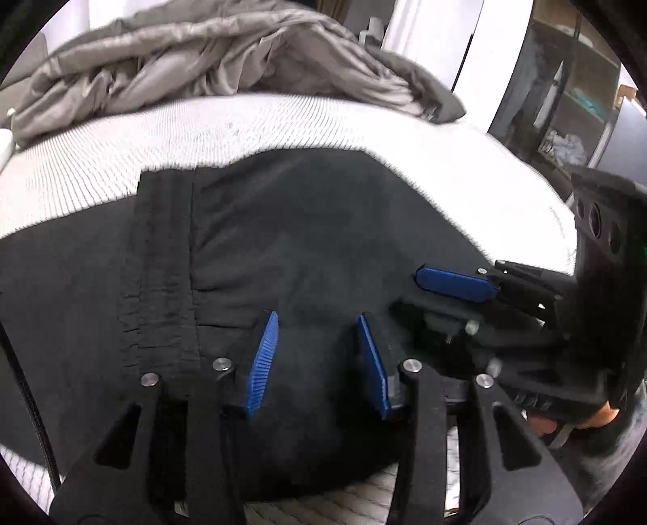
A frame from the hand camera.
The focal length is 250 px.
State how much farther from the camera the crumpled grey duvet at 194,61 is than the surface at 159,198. Roughly 243 mm.
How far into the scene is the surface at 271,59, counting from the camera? Roughly 523 mm.
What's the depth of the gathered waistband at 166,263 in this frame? Roughly 129 mm.
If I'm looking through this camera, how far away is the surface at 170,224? Roughly 144 mm.
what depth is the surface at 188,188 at Roughly 164 mm.
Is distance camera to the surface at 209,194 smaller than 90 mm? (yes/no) No.
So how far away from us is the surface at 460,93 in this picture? Roughly 1777 mm.
